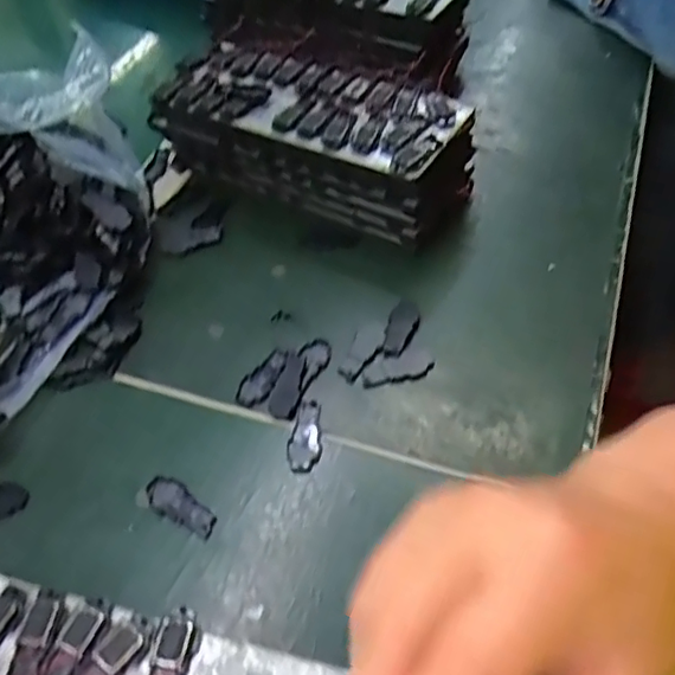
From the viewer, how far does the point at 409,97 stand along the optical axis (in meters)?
0.416

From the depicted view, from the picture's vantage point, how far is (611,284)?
0.392 meters

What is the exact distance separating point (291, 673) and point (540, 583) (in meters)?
0.118

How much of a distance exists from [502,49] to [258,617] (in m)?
0.484

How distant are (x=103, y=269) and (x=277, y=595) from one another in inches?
8.79

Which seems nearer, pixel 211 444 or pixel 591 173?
pixel 211 444

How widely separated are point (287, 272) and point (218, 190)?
3.77 inches

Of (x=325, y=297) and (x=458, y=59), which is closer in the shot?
(x=325, y=297)

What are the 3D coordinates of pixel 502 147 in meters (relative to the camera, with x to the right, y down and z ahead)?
(0.115, -0.132, 0.471)

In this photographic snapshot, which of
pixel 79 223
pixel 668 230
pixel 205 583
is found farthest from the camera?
pixel 668 230

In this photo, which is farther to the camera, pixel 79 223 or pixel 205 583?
pixel 79 223

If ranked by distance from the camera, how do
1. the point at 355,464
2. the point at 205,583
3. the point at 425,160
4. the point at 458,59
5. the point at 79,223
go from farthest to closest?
the point at 458,59
the point at 79,223
the point at 425,160
the point at 355,464
the point at 205,583

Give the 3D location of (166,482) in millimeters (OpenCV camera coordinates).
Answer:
(-82, 70, 326)

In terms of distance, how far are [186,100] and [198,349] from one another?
16.8 cm

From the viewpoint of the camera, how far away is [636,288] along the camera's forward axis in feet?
2.604

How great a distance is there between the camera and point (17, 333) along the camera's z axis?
38.7 centimetres

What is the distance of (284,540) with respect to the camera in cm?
30.4

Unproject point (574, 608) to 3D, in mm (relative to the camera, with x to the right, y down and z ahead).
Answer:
(57, 65, 164)

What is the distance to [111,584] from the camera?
298mm

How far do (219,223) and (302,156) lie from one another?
73 mm

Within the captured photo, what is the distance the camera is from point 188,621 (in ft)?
0.832

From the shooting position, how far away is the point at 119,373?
1.228 feet

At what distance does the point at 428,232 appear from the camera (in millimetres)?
417
